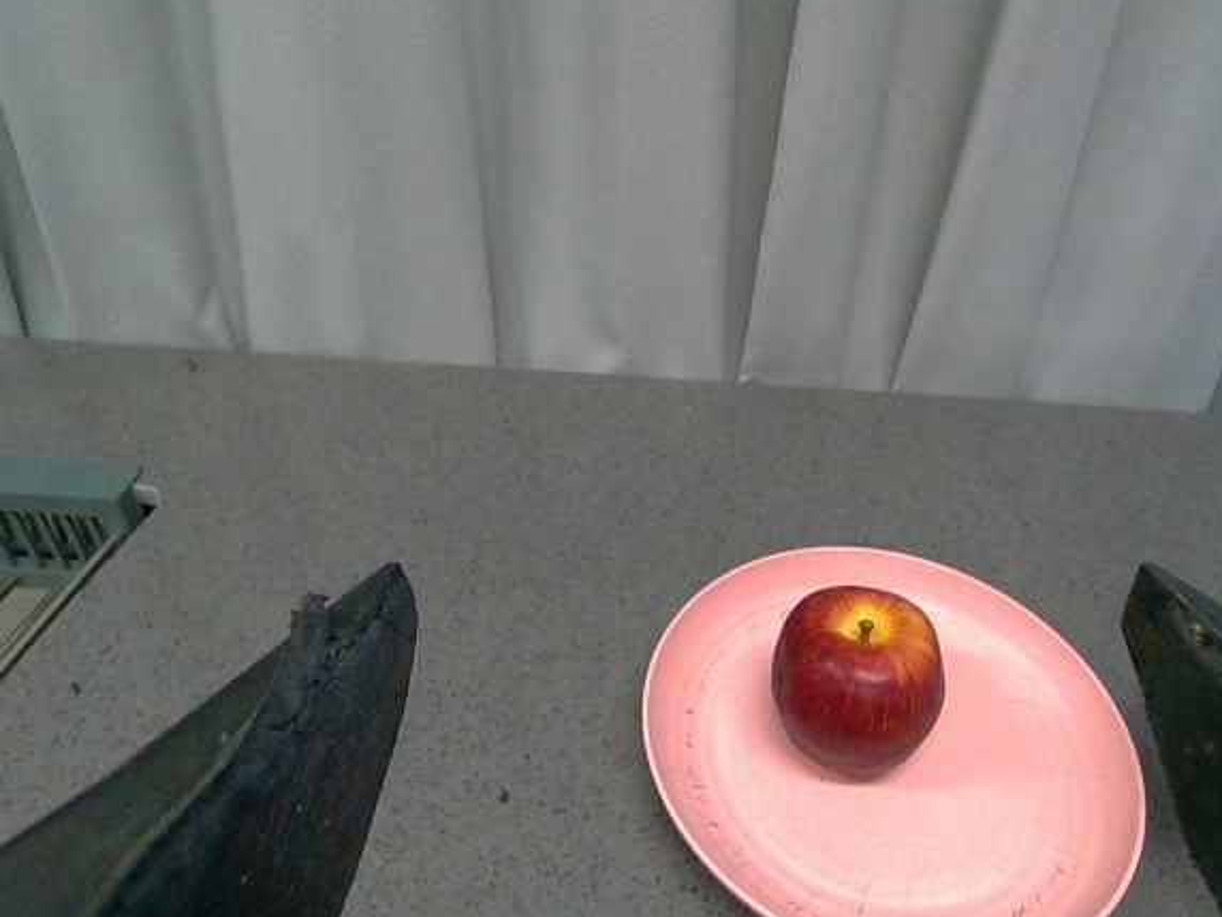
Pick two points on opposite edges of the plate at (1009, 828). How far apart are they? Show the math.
Real span ≈ 22.4 cm
Opposite edges: (646, 741), (1131, 741)
Apparent span = 1131 - 646 = 485 px
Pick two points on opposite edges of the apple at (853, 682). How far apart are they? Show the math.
Real span ≈ 7.3 cm
Opposite edges: (772, 682), (943, 682)
Apparent span = 943 - 772 = 171 px
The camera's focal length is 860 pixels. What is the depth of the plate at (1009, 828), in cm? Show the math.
Distance from the camera = focal length * real span / apparent span = 860 * 22.4 / 485 = 39.7 cm
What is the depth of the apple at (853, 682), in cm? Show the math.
Distance from the camera = focal length * real span / apparent span = 860 * 7.3 / 171 = 36.7 cm
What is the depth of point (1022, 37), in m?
0.543
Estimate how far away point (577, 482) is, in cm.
58.1
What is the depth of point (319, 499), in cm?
55.4
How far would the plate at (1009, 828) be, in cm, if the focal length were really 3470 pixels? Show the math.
Distance from the camera = focal length * real span / apparent span = 3470 * 22.4 / 485 = 160.3 cm
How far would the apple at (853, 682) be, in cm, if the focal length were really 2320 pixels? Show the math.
Distance from the camera = focal length * real span / apparent span = 2320 * 7.3 / 171 = 99.0 cm
